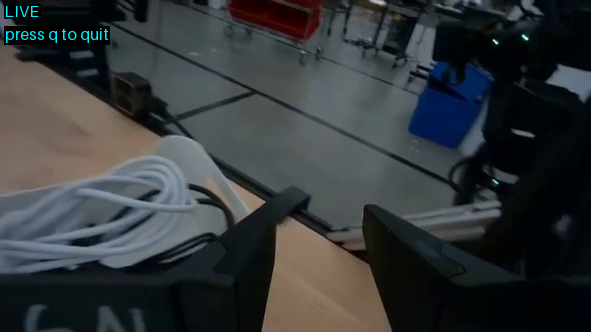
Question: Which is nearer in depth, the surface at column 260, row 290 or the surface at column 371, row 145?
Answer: surface at column 260, row 290

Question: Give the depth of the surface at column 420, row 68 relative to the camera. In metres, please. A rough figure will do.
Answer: 3.5

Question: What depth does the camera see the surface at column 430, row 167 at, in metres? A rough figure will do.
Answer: 2.1

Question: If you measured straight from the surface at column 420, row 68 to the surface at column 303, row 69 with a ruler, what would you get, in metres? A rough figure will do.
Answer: 1.4

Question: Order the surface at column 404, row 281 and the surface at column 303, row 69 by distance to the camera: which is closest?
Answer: surface at column 404, row 281

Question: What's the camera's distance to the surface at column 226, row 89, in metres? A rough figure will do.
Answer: 2.5

